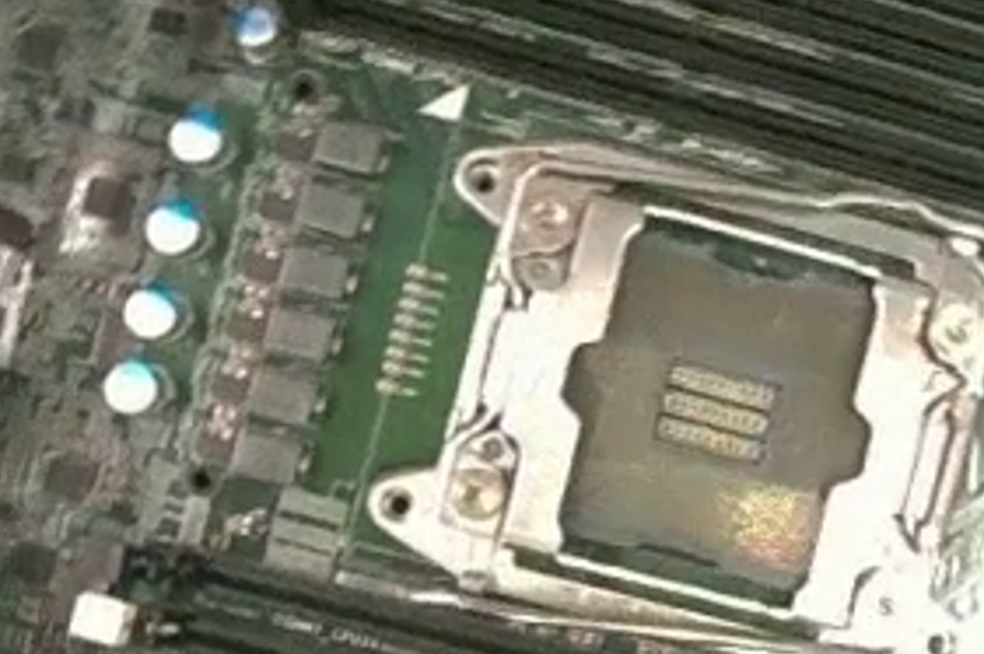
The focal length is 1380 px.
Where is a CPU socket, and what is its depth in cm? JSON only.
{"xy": [723, 379], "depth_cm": 22.8}
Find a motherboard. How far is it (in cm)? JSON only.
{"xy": [551, 372], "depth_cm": 22.1}
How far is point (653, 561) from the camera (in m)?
0.228
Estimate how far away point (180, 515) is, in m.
0.228
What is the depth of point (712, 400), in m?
0.228
